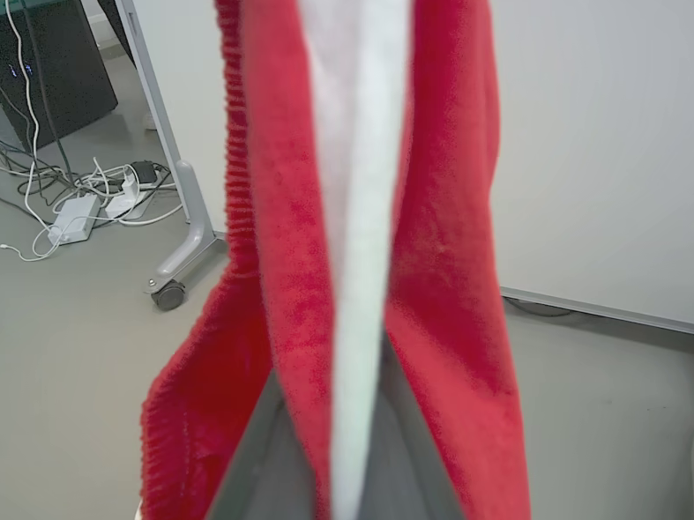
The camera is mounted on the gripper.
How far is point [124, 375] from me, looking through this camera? Estimated at 29.0 in.
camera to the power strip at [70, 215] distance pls I'd say 45.2 in.
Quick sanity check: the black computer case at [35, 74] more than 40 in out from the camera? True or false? true
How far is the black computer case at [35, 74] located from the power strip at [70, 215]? Close to 32.8 in.
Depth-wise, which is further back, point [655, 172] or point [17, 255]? It would be point [17, 255].
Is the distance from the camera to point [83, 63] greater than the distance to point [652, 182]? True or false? true
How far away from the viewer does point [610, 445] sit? It's roughly 23.0 in from the lens.
